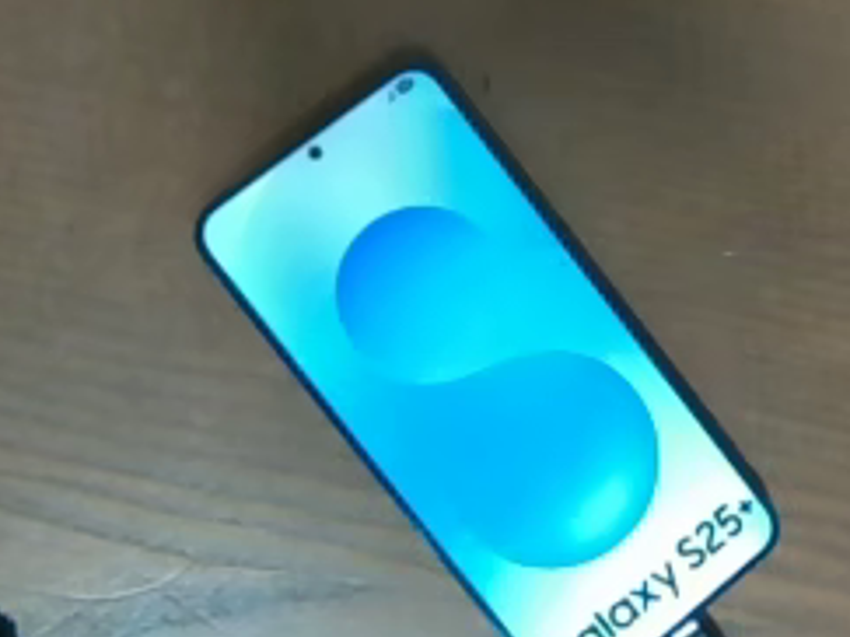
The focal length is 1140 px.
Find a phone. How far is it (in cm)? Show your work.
Position in the image: (400, 260)
Edges: (303, 137), (682, 618)
Size in the image = √((682 - 303)² + (618 - 137)²) = 612 px
True size ≈ 15.5 cm
Distance from the camera = focal length · true size / size in the image = 1140 · 15.5 / 612 = 28.9 cm
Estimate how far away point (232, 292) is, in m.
0.28
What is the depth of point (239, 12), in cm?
29.1
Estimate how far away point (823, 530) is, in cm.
30.8
